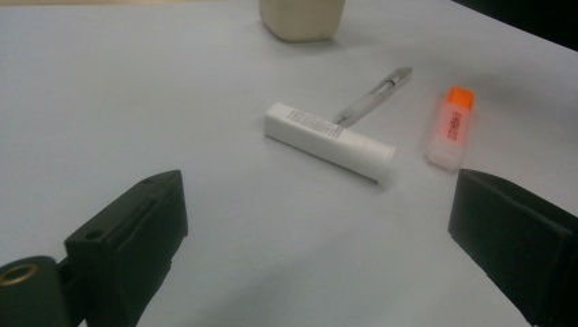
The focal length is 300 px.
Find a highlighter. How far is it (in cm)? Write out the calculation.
Location: (446, 146)
Opposite edges: (437, 122), (466, 132)
Apparent size = √((466 - 437)² + (132 - 122)²) = 31 px
Actual size ≈ 2.3 cm
Distance from the camera = focal length × actual size / apparent size = 300 × 2.3 / 31 = 22.3 cm
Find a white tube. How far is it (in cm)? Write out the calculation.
Location: (296, 127)
Opposite edges: (266, 117), (387, 166)
Apparent size = √((387 - 266)² + (166 - 117)²) = 131 px
Actual size ≈ 8.6 cm
Distance from the camera = focal length × actual size / apparent size = 300 × 8.6 / 131 = 19.7 cm
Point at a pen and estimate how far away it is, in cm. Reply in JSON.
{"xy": [368, 102], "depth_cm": 26.1}
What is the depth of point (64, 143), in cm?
18.5
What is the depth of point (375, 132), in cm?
23.7
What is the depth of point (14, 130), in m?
0.19
